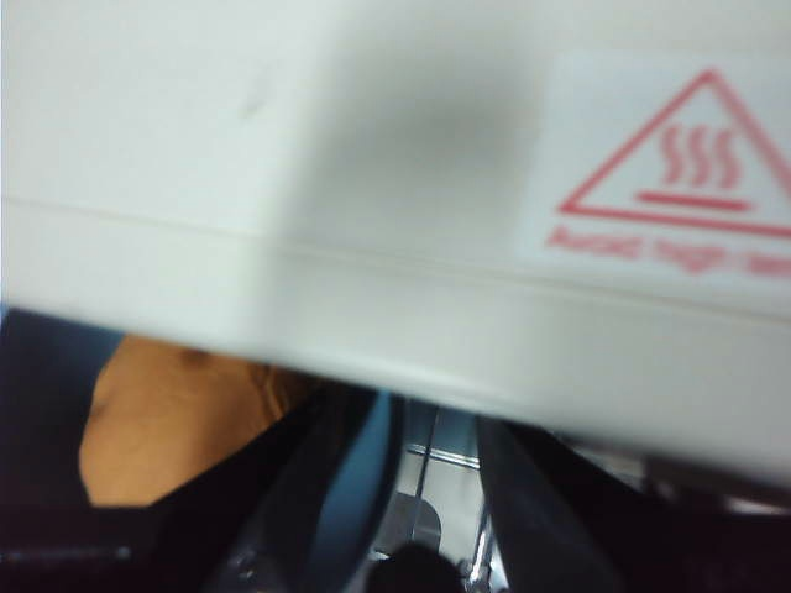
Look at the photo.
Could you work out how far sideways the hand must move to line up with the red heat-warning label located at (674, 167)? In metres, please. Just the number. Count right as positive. 0.026
